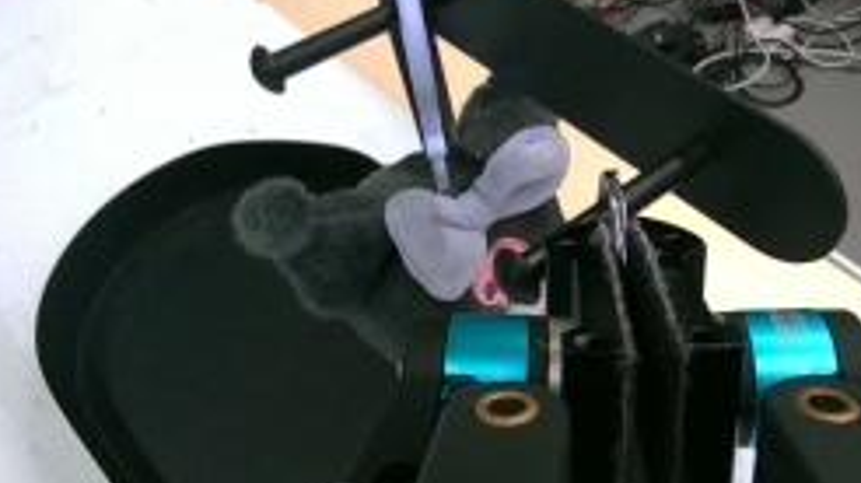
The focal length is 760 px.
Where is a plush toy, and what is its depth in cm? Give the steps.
Location: (383, 246)
Edge pixels: (291, 287), (566, 165)
Apparent size = √((566 - 291)² + (287 - 165)²) = 301 px
Physical size ≈ 6.9 cm
Depth = focal length · physical size / apparent size = 760 · 6.9 / 301 = 17.4 cm
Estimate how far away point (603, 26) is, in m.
0.125
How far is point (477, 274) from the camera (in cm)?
17.7
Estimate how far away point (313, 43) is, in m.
0.138
